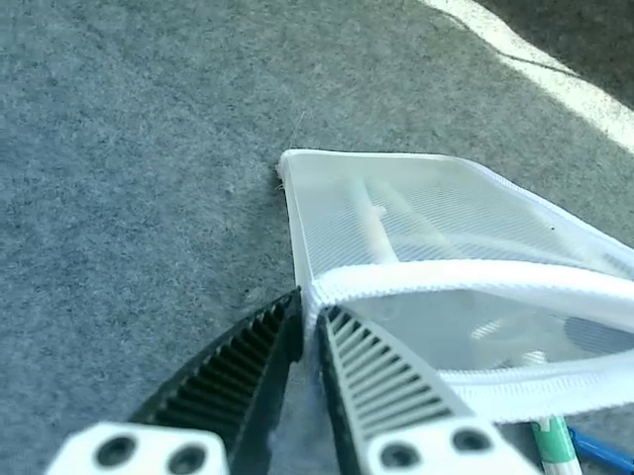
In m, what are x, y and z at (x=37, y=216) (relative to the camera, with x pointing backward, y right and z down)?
(-0.301, -0.188, -0.015)

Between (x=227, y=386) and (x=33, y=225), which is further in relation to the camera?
(x=33, y=225)

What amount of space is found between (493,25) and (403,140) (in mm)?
131

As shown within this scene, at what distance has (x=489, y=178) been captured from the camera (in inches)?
12.50

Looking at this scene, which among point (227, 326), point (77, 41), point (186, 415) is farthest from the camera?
point (77, 41)

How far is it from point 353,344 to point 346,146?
9.41 inches

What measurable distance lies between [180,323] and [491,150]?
0.255 metres

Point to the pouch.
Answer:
(447,228)

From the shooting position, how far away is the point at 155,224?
1.000 feet

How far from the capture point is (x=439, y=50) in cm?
35.6

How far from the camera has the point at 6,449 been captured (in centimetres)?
26.5

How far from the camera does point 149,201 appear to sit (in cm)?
30.8

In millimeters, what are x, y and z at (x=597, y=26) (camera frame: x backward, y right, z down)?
(-372, 234, -178)

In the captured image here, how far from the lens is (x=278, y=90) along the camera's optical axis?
33.7 cm

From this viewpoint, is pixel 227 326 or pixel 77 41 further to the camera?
pixel 77 41

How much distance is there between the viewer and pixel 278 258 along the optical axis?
304 mm

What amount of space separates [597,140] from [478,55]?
0.368ft

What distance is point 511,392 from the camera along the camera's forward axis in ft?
0.443
